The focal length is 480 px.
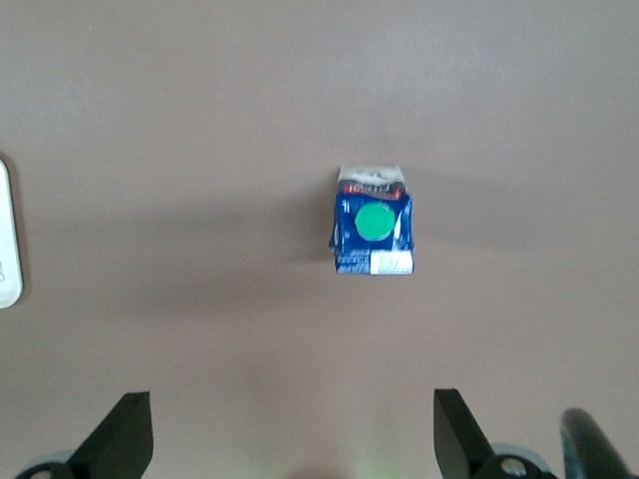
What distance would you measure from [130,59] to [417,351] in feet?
1.772

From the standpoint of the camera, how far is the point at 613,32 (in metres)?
0.559

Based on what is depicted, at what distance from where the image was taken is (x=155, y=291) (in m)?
0.667

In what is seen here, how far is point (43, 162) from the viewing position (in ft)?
2.074

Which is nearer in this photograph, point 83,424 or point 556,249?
point 556,249

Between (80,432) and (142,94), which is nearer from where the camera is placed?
(142,94)

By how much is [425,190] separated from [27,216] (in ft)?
1.762

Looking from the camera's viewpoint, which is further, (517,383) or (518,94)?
(517,383)

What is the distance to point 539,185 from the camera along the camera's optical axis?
60.6 centimetres

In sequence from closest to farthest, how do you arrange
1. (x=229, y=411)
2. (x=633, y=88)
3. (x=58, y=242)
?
(x=633, y=88) < (x=58, y=242) < (x=229, y=411)

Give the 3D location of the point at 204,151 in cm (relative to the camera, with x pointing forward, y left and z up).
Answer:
(61.8, 14.9, 11.5)

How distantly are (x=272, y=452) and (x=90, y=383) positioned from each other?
285 mm

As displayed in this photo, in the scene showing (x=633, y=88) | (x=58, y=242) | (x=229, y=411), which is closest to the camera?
(x=633, y=88)

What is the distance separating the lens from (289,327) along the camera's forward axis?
26.36 inches

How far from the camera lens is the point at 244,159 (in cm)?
61.8

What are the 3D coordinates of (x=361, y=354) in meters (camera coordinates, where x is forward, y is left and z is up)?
(0.674, -0.059, -0.161)

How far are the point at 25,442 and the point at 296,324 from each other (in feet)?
1.516

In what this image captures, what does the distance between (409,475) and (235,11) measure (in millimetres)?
688

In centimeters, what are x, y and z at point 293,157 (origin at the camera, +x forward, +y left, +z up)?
(61.4, 3.3, 10.6)

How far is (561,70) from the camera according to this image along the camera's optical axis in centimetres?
57.2

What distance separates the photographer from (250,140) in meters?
0.612

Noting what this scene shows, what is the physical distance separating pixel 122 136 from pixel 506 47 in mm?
496

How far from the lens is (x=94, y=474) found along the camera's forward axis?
11.6 cm
